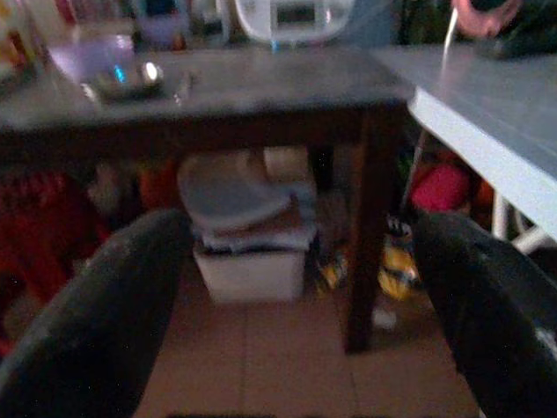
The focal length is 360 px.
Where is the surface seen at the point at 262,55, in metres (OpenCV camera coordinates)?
(-0.036, -0.349, 0.810)

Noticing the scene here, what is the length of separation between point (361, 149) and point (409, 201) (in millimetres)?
409

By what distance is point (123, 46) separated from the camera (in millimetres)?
625

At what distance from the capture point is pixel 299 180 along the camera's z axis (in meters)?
1.11

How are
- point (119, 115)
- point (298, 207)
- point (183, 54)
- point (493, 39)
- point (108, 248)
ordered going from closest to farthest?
point (108, 248) < point (119, 115) < point (493, 39) < point (183, 54) < point (298, 207)

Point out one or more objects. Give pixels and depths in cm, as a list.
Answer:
- dark wooden table (215, 95): 56.3 cm

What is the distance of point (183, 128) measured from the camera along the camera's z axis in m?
0.54

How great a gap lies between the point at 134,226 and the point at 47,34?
94.7cm

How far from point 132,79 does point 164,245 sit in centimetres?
59.3

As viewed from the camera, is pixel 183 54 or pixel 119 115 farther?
pixel 183 54

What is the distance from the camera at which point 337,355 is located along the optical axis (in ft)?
3.14

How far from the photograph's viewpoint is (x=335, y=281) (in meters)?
1.10

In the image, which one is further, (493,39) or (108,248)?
(493,39)

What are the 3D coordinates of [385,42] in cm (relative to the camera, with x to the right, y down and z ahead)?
(29.4, -45.6, 97.6)

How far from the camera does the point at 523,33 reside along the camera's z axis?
66.4 centimetres

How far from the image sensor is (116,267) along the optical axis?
6.8 cm

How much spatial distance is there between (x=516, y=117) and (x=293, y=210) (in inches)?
27.63

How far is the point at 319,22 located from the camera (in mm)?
855
